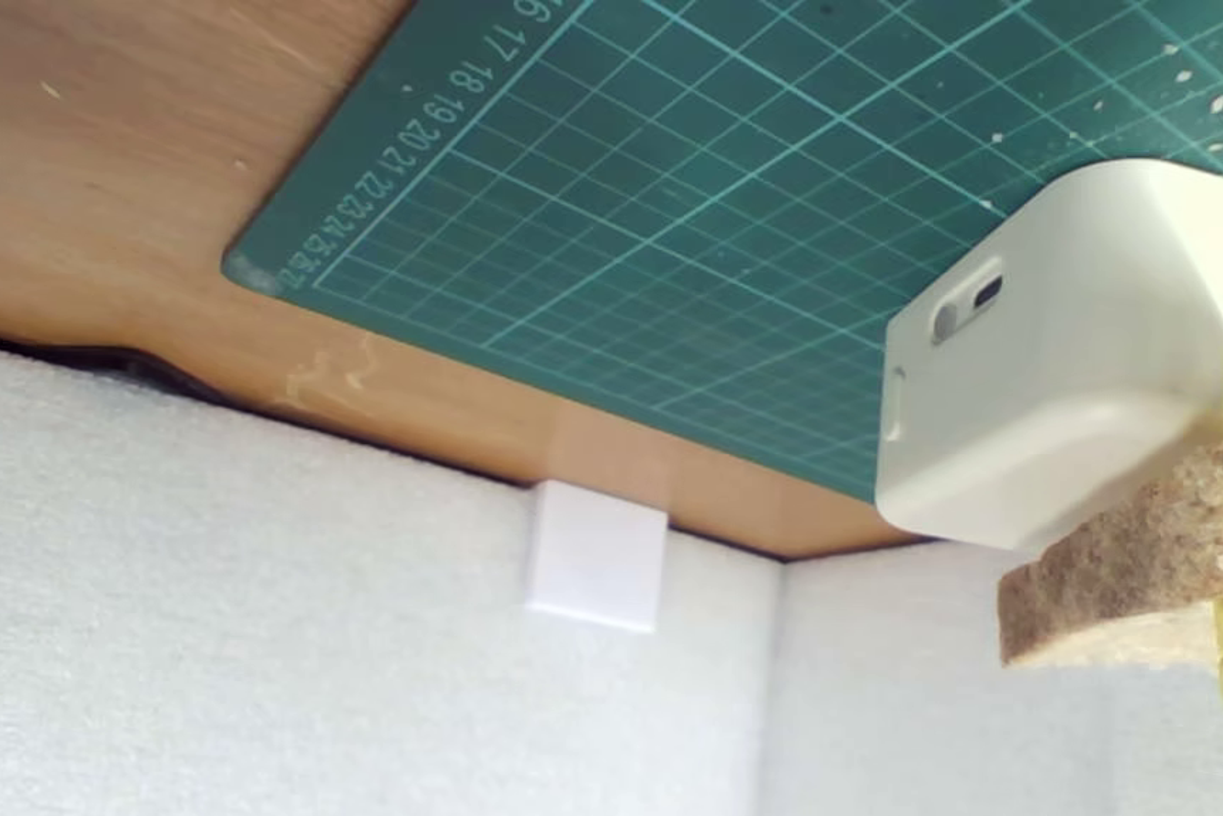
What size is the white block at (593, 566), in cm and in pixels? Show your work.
True span ≈ 6.2 cm
Edge pixels: (584, 619), (606, 496)
Span in pixels = sqrt((606 - 584)^2 + (619 - 496)^2) = 125 px
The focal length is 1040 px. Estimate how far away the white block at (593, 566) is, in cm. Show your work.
Depth = focal length * true span / span in pixels = 1040 * 6.2 / 125 = 51.6 cm
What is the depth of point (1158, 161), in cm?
22.2
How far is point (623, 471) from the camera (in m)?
0.481
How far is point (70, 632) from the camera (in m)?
0.399
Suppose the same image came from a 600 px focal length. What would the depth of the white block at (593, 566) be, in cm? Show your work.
Depth = focal length * true span / span in pixels = 600 * 6.2 / 125 = 29.8 cm
